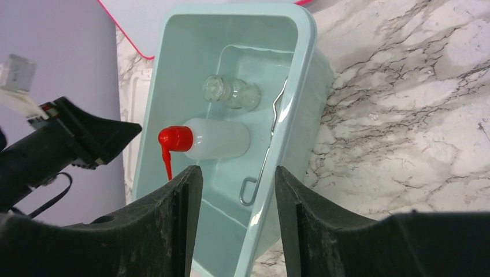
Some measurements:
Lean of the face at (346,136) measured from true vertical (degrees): 90
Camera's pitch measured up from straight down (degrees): 37
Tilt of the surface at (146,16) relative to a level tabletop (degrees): 45
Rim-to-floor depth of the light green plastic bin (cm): 14
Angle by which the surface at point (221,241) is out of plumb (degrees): 2
